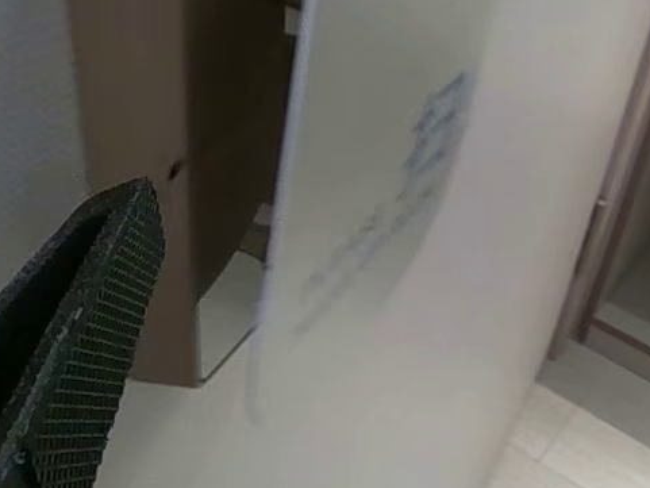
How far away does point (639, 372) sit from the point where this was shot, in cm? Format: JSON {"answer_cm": 128.9}
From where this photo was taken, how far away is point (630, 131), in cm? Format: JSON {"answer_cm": 105.0}
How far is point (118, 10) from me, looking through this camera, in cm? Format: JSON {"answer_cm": 13.9}
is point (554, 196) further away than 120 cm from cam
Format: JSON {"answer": false}
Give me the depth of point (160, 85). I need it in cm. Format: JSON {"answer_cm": 14.6}
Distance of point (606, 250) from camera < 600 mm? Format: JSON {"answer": false}
